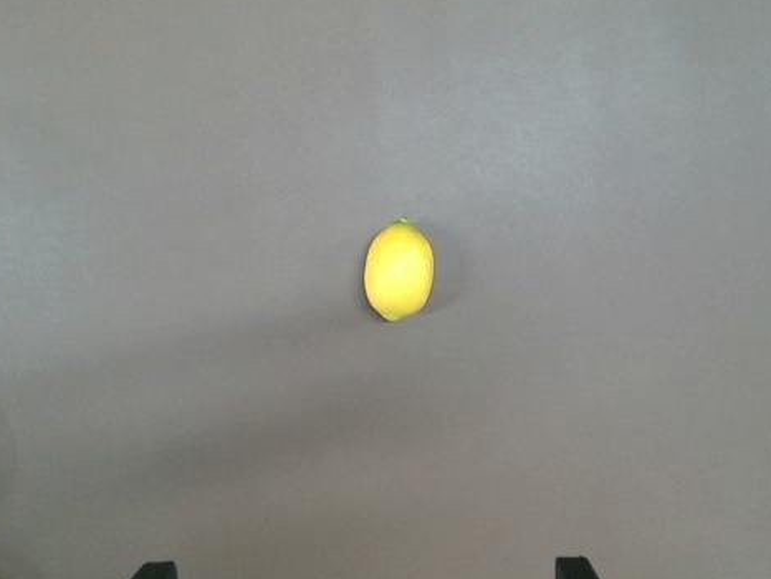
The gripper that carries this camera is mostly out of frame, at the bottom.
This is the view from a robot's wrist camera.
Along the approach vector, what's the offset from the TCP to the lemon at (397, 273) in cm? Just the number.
40.1
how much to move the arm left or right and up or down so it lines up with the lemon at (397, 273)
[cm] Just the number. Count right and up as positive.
[+0.3, +6.7]
